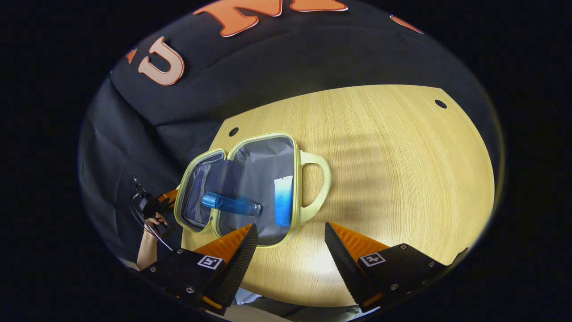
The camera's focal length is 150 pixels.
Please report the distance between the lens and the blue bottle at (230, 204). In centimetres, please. 30.8 cm
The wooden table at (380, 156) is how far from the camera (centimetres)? 29.1 cm
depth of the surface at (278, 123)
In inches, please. 20.0 in
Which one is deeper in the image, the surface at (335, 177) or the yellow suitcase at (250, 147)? the yellow suitcase at (250, 147)
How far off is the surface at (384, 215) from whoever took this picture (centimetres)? 22.6 cm
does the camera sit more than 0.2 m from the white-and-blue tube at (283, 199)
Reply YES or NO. YES
